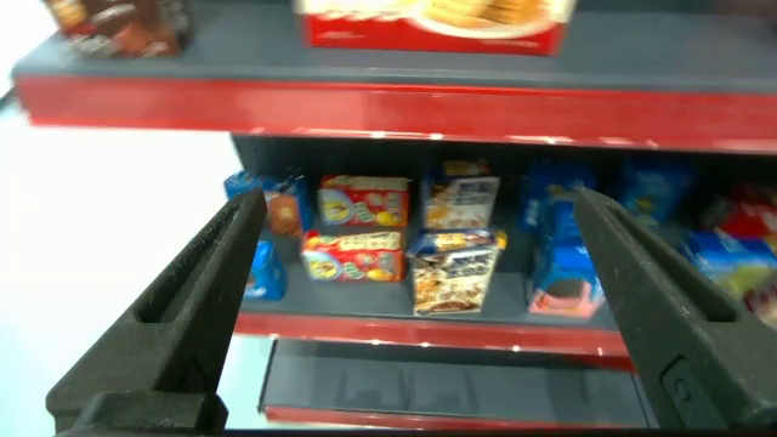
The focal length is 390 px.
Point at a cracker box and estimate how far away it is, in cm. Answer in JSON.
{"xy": [359, 199], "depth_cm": 65.3}
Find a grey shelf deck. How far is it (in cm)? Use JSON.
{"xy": [616, 32], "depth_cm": 32.7}
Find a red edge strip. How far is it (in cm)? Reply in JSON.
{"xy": [695, 121], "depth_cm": 27.5}
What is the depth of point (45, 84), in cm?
25.5
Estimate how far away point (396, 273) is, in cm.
59.6
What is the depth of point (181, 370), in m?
0.07
